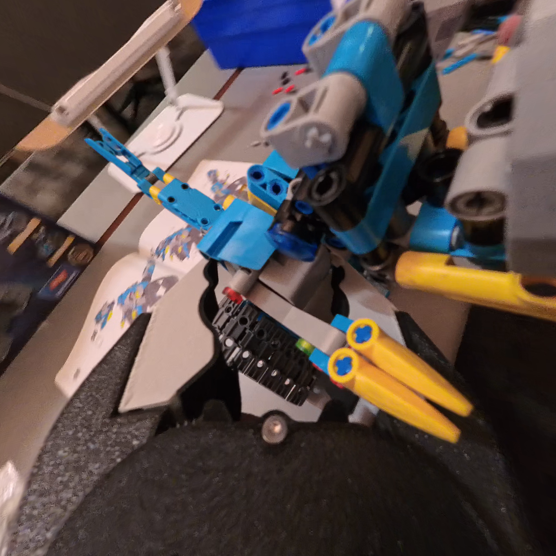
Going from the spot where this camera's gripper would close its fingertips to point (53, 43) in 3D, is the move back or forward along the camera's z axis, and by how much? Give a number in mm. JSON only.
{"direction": "forward", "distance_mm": 106}

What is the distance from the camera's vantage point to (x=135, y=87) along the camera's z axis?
1.90 meters

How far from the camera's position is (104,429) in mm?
55

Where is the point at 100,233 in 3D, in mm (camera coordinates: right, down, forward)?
(-297, -75, 390)

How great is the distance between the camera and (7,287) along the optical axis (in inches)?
11.56

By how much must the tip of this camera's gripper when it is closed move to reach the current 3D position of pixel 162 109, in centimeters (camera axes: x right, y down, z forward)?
(-24.8, -34.7, 34.9)

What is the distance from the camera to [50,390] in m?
0.29

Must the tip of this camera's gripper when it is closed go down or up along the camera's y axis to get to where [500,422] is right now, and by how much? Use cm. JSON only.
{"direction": "down", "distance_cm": 10.0}

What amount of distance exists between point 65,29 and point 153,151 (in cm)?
17.4

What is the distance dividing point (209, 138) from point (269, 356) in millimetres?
398

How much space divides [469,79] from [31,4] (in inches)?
19.01

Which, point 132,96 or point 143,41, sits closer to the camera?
point 143,41

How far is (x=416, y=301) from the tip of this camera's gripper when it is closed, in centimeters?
13.1

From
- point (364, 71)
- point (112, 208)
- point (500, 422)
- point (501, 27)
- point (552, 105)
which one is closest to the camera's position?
point (552, 105)

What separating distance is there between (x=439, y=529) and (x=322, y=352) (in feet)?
0.15

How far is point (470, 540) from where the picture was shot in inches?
1.49

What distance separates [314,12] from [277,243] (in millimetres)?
431

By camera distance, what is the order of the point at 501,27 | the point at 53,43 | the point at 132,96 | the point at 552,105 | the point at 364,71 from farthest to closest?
1. the point at 132,96
2. the point at 53,43
3. the point at 501,27
4. the point at 364,71
5. the point at 552,105

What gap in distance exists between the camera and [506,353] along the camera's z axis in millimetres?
151

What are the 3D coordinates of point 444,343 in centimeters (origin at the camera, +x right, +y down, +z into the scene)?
(12.8, 5.0, 18.0)

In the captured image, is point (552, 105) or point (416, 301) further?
point (416, 301)

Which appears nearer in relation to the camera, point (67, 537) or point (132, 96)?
point (67, 537)

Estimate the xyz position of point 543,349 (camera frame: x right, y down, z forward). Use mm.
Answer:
(165, 44, 144)

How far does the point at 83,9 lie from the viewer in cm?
26.2

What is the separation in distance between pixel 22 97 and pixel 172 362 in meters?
0.39

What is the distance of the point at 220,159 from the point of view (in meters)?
0.37

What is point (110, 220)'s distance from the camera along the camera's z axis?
396mm
